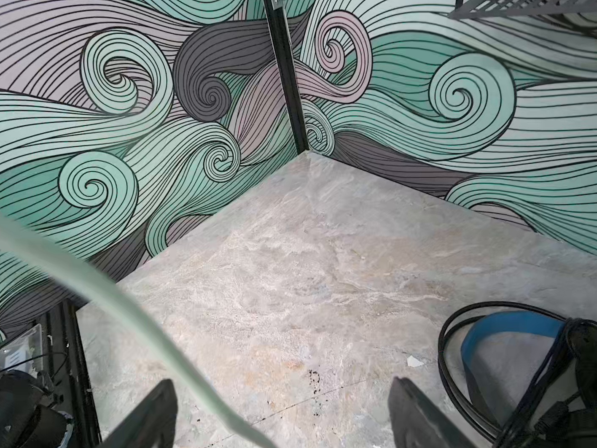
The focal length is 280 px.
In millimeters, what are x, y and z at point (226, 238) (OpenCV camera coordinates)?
(-170, 34, 665)

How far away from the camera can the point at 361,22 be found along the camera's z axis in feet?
1.872

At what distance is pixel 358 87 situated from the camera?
65.9cm

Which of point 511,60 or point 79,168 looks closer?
point 511,60

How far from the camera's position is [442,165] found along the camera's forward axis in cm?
59.9

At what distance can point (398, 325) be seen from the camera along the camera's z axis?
1.439 feet

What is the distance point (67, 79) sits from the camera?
0.505 metres

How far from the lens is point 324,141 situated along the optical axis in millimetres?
845

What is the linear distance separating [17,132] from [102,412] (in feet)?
1.575

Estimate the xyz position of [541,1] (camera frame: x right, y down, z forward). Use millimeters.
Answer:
(210, -181, 264)

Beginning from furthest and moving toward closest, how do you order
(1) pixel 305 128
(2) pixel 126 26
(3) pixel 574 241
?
(1) pixel 305 128 > (2) pixel 126 26 > (3) pixel 574 241

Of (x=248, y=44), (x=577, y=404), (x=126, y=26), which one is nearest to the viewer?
(x=577, y=404)

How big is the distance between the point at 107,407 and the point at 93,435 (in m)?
0.036

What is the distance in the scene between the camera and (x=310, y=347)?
1.448 ft

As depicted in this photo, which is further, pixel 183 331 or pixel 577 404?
pixel 183 331

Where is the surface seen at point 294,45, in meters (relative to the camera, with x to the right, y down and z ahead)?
(-0.011, -0.422, 0.731)

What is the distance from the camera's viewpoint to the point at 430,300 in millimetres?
458

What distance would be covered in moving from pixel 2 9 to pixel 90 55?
0.386 ft

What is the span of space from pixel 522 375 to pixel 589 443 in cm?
12.3

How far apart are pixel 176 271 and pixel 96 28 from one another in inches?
18.15

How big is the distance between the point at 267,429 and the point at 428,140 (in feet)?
1.843

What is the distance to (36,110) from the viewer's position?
0.492 metres

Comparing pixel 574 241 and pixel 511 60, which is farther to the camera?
pixel 574 241
